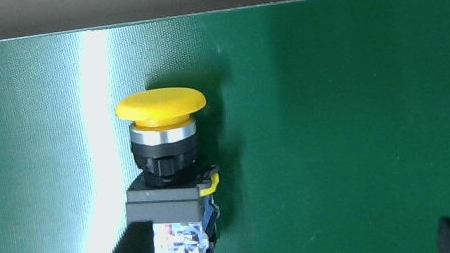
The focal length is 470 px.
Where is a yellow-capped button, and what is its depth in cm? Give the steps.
Pixel: (158, 109)
Edges: (116, 113), (204, 105)
Size in pixels = sqrt((204 - 116)^2 + (113 - 105)^2) = 88 px
Physical size: about 3.9 cm
Depth = focal length * physical size / size in pixels = 470 * 3.9 / 88 = 20.8 cm
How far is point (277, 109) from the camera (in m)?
0.223
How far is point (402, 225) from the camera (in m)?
0.222
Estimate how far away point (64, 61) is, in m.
0.227
